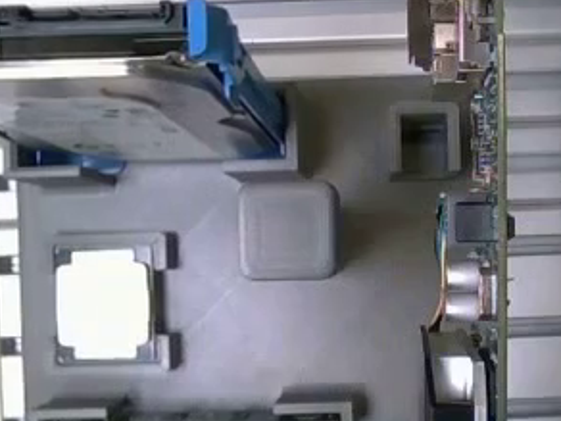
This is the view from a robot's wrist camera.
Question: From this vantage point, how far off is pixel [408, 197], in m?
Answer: 0.356

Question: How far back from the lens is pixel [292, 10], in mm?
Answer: 376

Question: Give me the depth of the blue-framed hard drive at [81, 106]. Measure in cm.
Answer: 26.4

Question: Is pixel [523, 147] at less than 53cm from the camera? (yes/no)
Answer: yes

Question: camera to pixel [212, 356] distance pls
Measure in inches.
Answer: 14.4

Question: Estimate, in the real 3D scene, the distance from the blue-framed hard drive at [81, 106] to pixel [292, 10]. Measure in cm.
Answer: 14.6

